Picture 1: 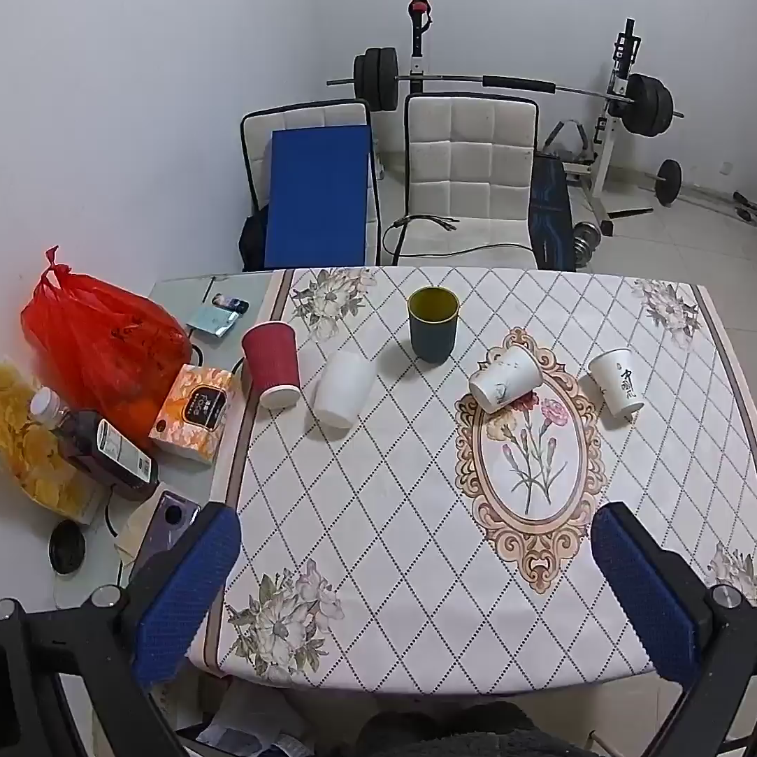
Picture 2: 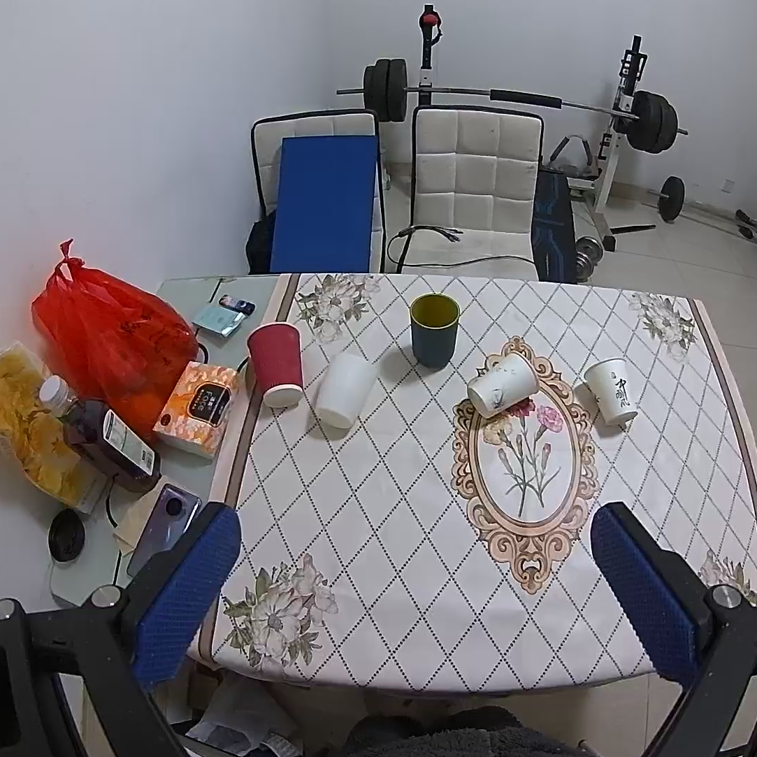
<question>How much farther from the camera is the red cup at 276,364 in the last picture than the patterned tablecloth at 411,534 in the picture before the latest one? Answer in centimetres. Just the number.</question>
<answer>8.7</answer>
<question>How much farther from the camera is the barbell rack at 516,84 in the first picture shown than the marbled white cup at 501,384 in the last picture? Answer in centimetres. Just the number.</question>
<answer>96.4</answer>
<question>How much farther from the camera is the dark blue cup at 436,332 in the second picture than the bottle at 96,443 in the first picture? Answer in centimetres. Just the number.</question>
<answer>18.3</answer>
